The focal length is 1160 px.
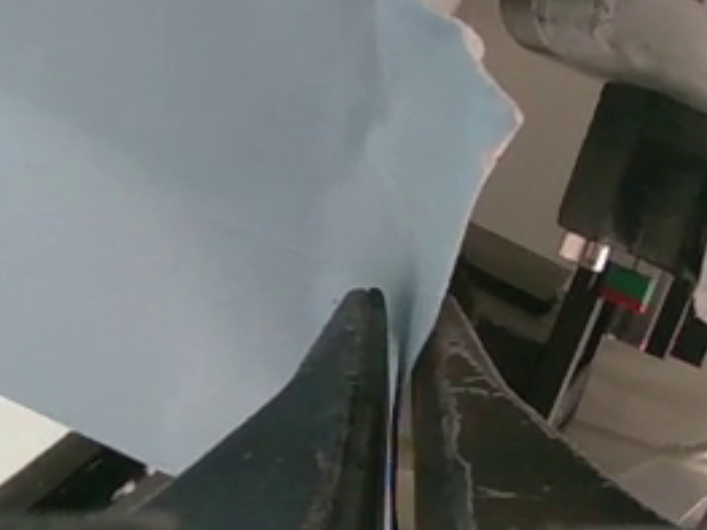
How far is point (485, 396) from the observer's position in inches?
4.11

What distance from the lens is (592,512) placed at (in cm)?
8.0

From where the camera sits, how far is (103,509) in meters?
0.444

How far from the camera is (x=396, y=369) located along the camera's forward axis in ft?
0.405
